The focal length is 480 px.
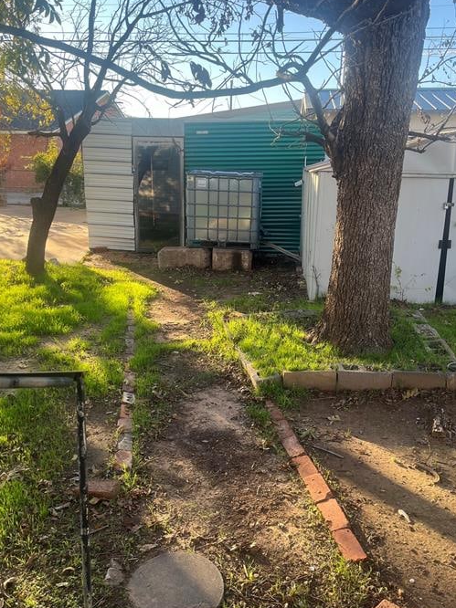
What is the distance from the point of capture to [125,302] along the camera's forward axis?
7198 mm

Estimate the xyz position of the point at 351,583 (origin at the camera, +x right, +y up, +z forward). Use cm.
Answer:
(59, -135, 229)

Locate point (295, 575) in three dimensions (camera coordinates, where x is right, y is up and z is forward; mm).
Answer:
(336, -1350, 2375)

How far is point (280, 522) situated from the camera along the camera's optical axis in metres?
2.74

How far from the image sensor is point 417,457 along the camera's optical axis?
3.44 metres

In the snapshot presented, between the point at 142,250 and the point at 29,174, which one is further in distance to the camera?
the point at 29,174

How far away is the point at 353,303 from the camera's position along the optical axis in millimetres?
4726

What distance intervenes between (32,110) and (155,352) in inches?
256

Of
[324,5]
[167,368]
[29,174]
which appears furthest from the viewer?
[29,174]

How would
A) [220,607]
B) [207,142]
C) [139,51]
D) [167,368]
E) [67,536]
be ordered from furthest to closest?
[207,142]
[139,51]
[167,368]
[67,536]
[220,607]

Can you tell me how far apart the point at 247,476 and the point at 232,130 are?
29.8ft

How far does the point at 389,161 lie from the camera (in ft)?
14.5

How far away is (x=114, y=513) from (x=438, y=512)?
1927 mm

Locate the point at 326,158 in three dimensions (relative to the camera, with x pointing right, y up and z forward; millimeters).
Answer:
(2077, 3061, 10130)

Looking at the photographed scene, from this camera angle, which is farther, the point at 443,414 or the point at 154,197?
the point at 154,197

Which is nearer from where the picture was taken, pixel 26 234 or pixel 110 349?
pixel 110 349

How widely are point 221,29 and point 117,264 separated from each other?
6.94 m

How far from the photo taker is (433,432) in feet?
12.2

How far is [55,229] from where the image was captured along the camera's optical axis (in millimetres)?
14984

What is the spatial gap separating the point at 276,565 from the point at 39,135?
8.74m

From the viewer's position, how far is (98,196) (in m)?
11.6

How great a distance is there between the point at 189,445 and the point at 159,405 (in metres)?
0.68

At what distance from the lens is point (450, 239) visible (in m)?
6.93
